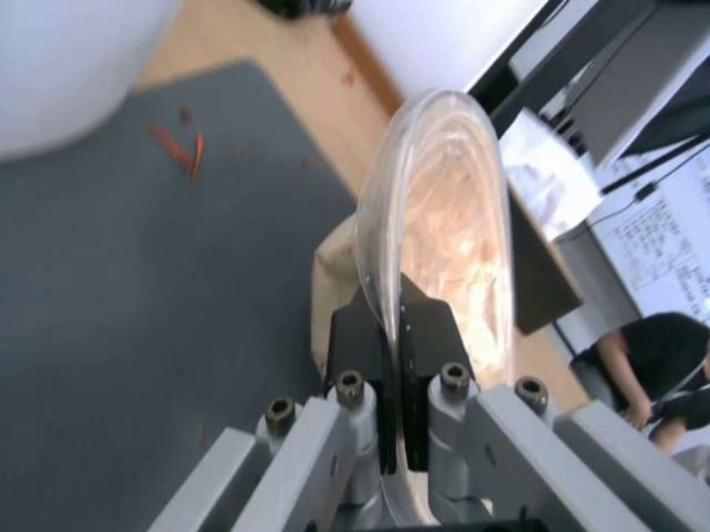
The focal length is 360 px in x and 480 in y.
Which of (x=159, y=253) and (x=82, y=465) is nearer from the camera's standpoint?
(x=82, y=465)

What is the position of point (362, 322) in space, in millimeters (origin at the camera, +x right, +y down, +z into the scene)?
(3, 13, 120)

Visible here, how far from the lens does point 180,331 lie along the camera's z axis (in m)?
0.16

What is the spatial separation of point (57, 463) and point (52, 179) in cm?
8.8

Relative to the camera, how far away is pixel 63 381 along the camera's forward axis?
0.12 m

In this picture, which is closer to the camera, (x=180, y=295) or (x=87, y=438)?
(x=87, y=438)

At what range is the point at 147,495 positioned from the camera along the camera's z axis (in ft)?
0.41

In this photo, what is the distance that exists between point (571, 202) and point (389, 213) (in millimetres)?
410

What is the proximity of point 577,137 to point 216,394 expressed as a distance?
3.891 feet

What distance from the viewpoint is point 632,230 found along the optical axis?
2157 millimetres

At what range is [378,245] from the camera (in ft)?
0.40

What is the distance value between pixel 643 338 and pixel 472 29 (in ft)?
5.88

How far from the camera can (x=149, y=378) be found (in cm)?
14.1

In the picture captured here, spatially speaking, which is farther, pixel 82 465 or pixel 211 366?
pixel 211 366

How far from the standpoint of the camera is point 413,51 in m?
0.44

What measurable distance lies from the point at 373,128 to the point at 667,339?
6.075 ft

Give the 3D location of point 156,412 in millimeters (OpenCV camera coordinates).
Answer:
(-77, 41, 138)

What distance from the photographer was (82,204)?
152 mm

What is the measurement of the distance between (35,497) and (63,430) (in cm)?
1.6

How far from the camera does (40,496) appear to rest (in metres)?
0.11

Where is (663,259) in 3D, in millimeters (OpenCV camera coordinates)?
(1872, -48, 2157)
